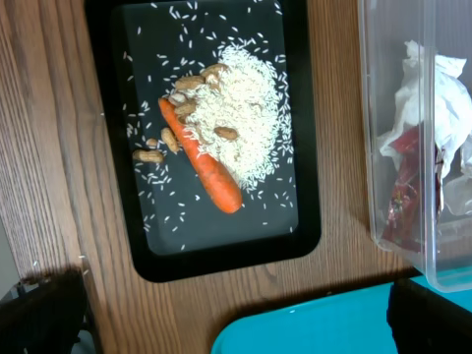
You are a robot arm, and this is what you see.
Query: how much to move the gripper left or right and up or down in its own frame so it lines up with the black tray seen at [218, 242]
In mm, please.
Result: The alignment correction needed for the black tray seen at [218, 242] in the gripper's own frame is 21 millimeters left and 143 millimeters down.
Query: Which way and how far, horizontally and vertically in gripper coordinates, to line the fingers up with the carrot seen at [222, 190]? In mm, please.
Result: The alignment correction needed for the carrot seen at [222, 190] in the tool frame is 15 millimeters left and 76 millimeters down.
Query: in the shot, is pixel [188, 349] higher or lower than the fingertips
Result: In the shot, pixel [188, 349] appears lower than the fingertips.
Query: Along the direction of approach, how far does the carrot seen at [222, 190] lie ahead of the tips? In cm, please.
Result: Looks like 20.5 centimeters.
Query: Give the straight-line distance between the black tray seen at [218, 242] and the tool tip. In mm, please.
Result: 254 millimeters, roughly.
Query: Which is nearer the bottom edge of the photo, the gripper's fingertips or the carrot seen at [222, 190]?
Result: The gripper's fingertips are closer to the bottom edge than the carrot seen at [222, 190].
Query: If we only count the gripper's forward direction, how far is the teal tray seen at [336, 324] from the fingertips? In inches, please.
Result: Around 8.0 inches forward.
